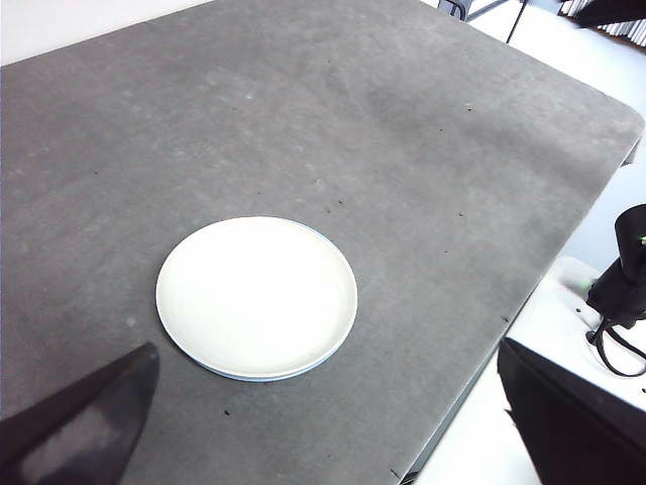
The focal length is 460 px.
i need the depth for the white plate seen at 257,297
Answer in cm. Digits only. 49.5
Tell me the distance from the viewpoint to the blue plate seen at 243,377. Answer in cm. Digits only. 43.3
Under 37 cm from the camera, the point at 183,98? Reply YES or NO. NO
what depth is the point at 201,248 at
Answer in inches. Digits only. 20.1
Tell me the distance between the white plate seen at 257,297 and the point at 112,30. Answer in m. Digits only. 0.593
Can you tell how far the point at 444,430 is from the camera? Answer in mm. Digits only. 441
